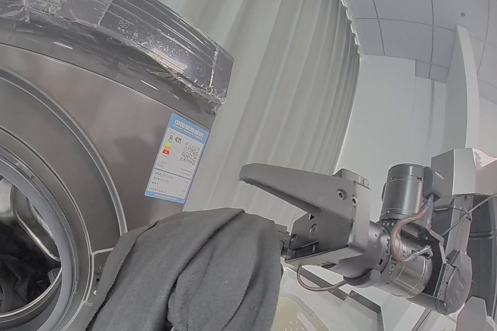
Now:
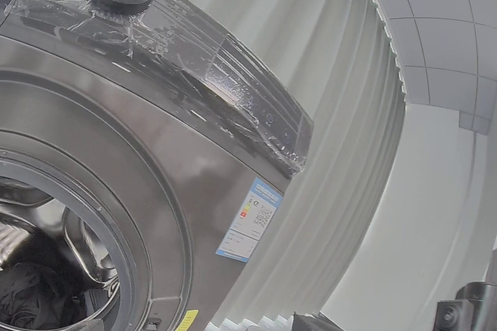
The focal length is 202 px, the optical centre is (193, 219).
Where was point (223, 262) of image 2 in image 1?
[154, 203]
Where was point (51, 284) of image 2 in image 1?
[13, 270]
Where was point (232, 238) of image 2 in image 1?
[160, 178]
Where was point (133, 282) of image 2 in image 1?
[67, 235]
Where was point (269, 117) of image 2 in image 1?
[175, 52]
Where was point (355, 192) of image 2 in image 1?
[313, 143]
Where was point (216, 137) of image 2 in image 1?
[119, 78]
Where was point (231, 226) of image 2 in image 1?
[155, 165]
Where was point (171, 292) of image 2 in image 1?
[109, 243]
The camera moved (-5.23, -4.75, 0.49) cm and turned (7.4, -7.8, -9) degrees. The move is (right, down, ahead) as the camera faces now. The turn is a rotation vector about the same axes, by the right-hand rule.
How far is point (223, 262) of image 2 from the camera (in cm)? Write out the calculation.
In image 1: (154, 203)
Lens distortion: small
With the camera's turn undone = (154, 203) rotated by (-7.4, 7.8, 9) degrees = (183, 225)
Disparity in x = 183 - 223 = -40 px
Pixels from centre = 183 - 193 = -10 px
Depth = (focal length * move right - pixels from centre * move ahead) / disparity = (202 * (-5.23) - (-10) * 0.49) / (-40) = (-1056.46 - (-4.9)) / (-40) = -1051.56 / (-40) = 26.3 cm
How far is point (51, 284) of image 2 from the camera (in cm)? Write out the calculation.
In image 1: (13, 270)
Lens distortion: too large to triangulate
Estimated depth ~ 40.2 cm
